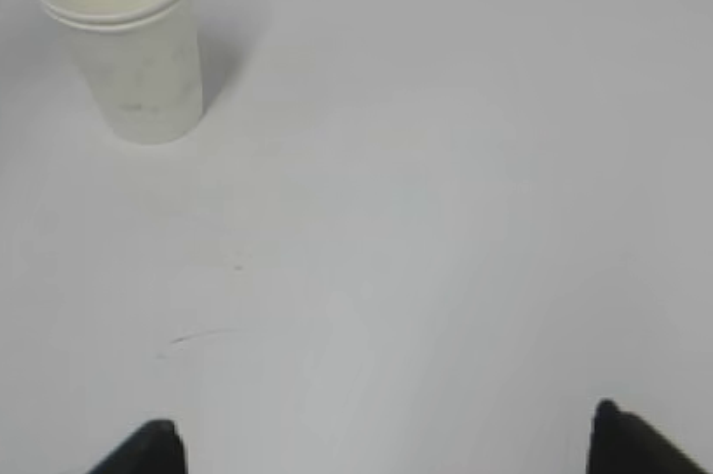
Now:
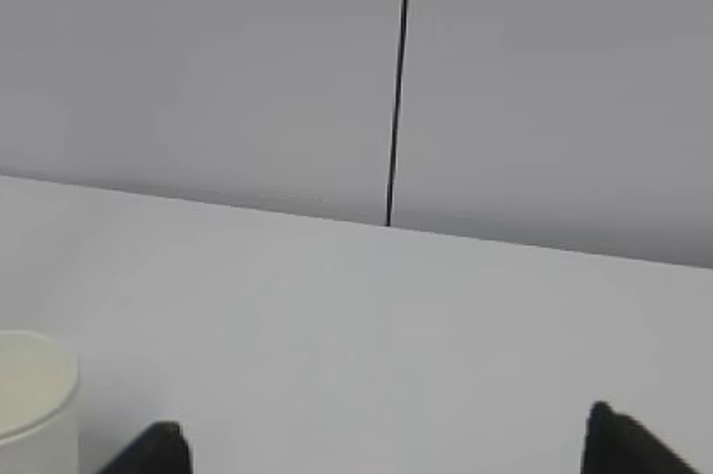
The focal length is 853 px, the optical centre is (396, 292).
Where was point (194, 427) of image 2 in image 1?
[299, 35]
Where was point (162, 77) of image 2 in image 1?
out of view
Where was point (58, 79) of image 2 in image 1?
out of view
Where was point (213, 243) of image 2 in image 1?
out of view
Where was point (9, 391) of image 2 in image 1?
out of view
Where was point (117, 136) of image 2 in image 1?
out of view
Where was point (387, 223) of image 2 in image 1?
out of view
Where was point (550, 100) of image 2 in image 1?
out of view
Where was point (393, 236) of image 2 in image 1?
out of view
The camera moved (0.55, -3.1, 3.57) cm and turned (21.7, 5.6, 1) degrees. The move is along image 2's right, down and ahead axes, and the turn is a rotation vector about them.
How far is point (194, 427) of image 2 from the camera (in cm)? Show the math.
Match in image 1: (299, 35)
Lens distortion: small
Corrected for the turn = (299, 35) rotated by (-21.7, -5.6, -1) degrees = (216, 367)
Disparity in y = 367 - 427 = -60 px
Pixels from centre = 367 - 292 = 75 px
Depth = (focal length × move down - pixels from centre × move ahead) / disparity = (853 × (-3.1) - 75 × 3.57) / (-60) = (-2644.3 - 267.75) / (-60) = -2912.05 / (-60) = 48.5 cm
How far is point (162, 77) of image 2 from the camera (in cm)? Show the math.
Match in image 1: out of view, so can't triangulate
Depth ≈ 68.7 cm
